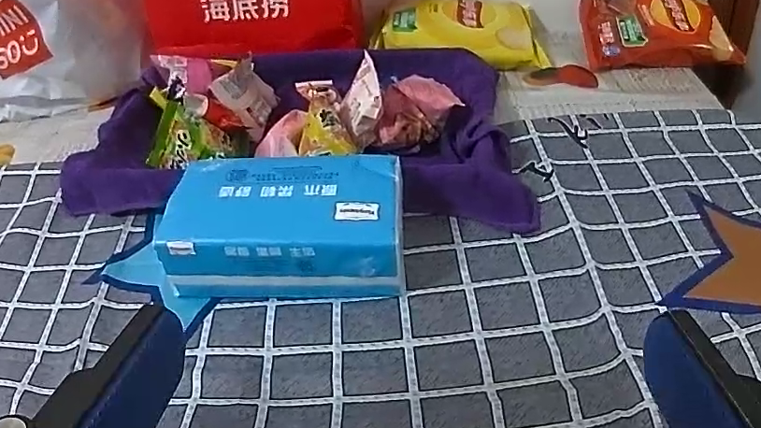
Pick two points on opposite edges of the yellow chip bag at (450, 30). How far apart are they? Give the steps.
Actual size ≈ 16.7 cm
Edge pixels: (381, 26), (536, 37)
Size in the image = √((536 − 381)² + (37 − 26)²) = 155 px
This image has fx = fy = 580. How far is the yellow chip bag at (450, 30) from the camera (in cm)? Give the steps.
Depth = focal length × actual size / size in the image = 580 × 16.7 / 155 = 62.5 cm
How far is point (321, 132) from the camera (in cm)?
43.1
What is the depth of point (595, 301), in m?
0.35
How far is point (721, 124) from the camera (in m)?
0.51
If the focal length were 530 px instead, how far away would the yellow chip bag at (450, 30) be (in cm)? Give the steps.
Depth = focal length × actual size / size in the image = 530 × 16.7 / 155 = 57.1 cm
